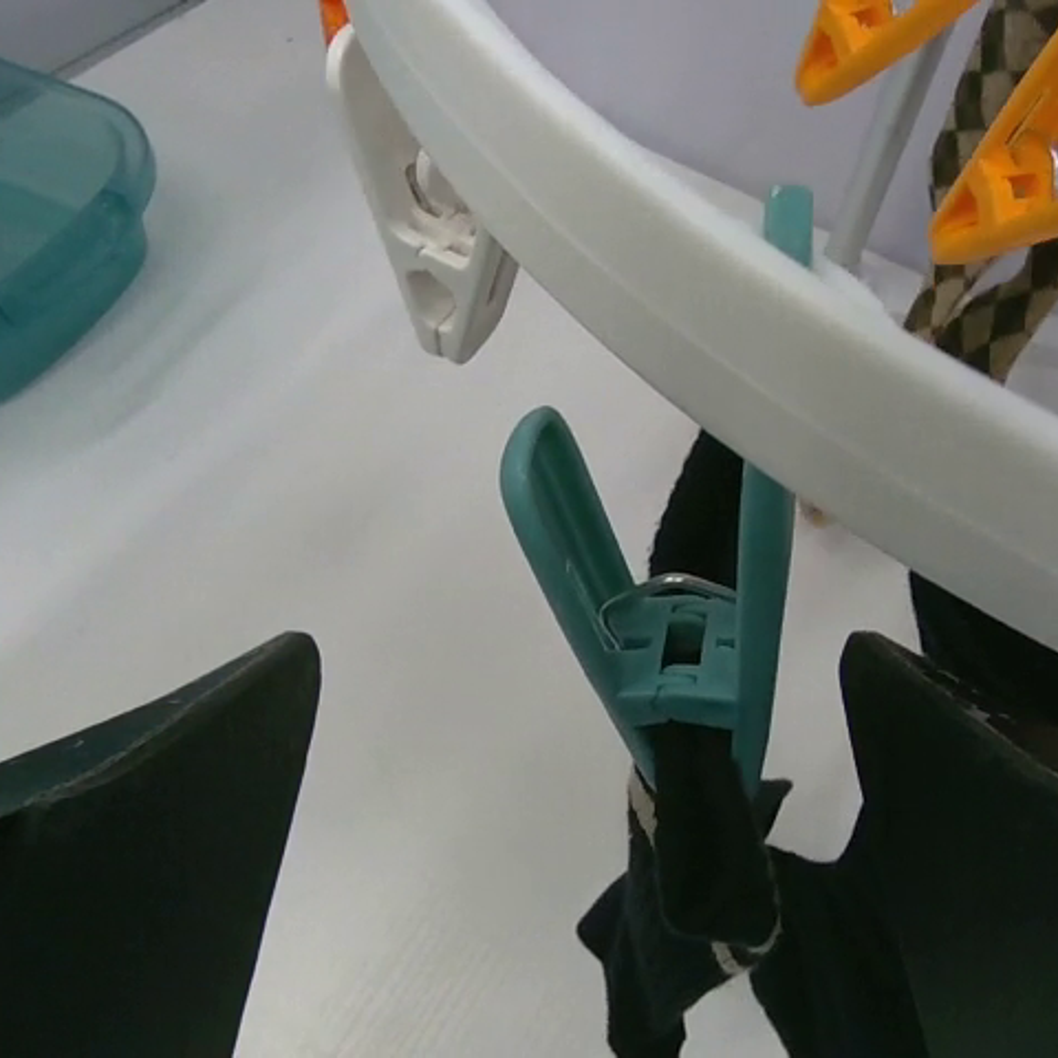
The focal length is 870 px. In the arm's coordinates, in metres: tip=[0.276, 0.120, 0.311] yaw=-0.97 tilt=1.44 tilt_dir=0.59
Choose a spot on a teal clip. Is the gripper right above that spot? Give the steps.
Teal clip: at (673, 649)
Where the gripper would land: (579, 653)
Gap right in the image ~ 0.013 m
Gap up in the image ~ -0.010 m
Image right, in the arm's axes = (cos(yaw), sin(yaw)) = (cos(-0.97), sin(-0.97)) = (0.565, -0.825)
Image up, in the arm's axes = (-sin(yaw), cos(yaw)) = (0.825, 0.565)
Move = gap right * image right + gap up * image up = 0.013 * (0.565, -0.825) + (-0.010) * (0.825, 0.565) = (-0.001, -0.016) m
Target = tip + move = (0.276, 0.120) + (-0.001, -0.016) = (0.275, 0.104) m
Distance to move = sqrt((-0.001)**2 + (-0.016)**2) = 0.016 m
Lined up (within 0.02 m)? 0.016 < 0.02, so yes
